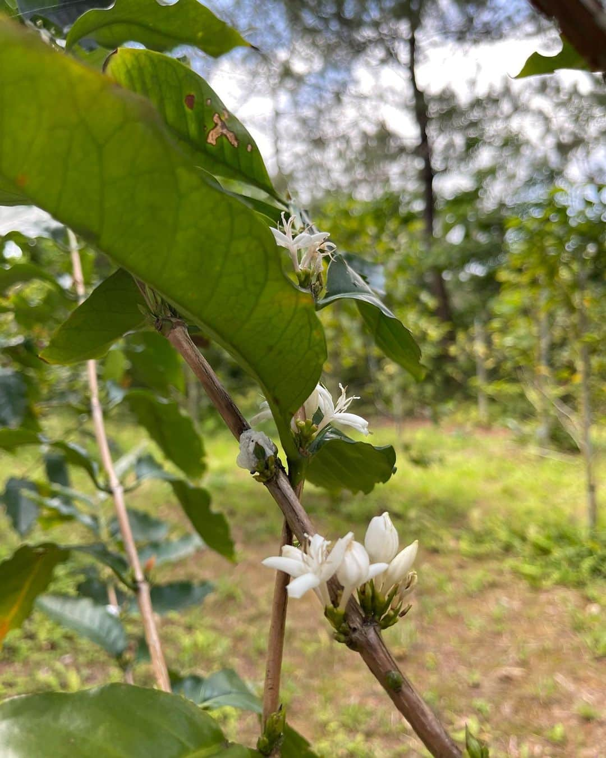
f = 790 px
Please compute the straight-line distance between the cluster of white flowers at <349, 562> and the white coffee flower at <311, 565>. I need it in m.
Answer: 0.014 m
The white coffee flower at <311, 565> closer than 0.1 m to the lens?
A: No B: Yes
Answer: A
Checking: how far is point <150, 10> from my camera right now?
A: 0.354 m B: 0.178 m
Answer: A
